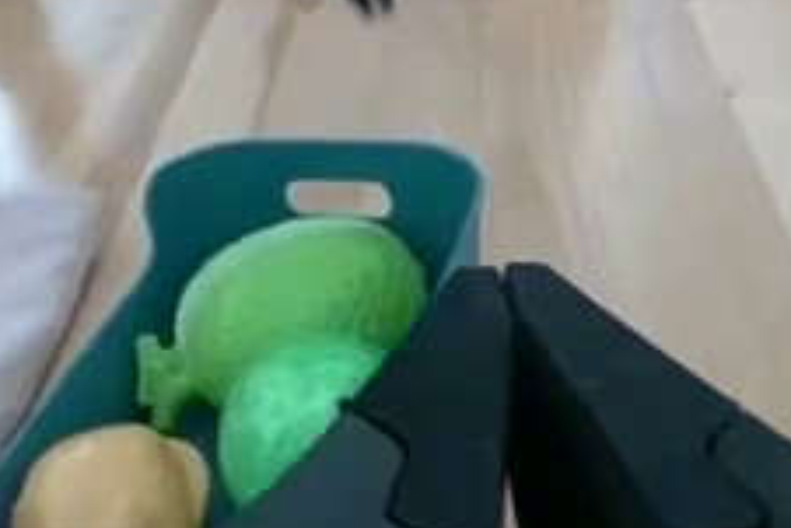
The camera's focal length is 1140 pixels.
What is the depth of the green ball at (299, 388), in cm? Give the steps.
Real size: about 4.1 cm
Edges: (221, 467), (347, 341)
Size in the image = sqrt((347 - 221)^2 + (467 - 341)^2) = 178 px
Distance = focal length * real size / size in the image = 1140 * 4.1 / 178 = 26.3 cm
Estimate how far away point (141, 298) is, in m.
0.327
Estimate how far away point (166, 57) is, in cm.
56.8
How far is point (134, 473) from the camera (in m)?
0.261
